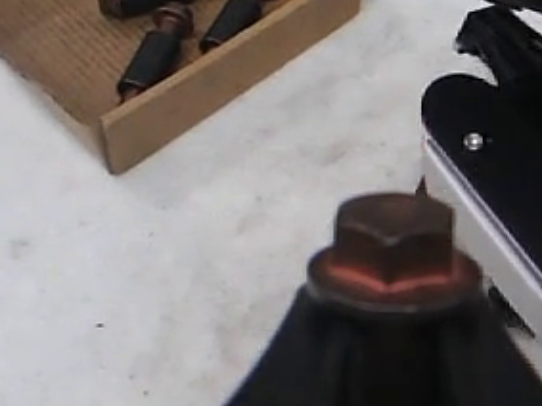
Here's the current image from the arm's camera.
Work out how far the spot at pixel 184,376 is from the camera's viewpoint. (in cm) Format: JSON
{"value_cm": 37.5}
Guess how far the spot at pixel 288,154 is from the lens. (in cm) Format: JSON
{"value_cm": 42.9}
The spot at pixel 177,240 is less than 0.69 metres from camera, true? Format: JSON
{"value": true}
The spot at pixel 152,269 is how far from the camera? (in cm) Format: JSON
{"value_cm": 40.0}
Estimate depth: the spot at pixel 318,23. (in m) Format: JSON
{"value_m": 0.451}
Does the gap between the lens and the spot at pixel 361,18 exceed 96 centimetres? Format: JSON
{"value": false}
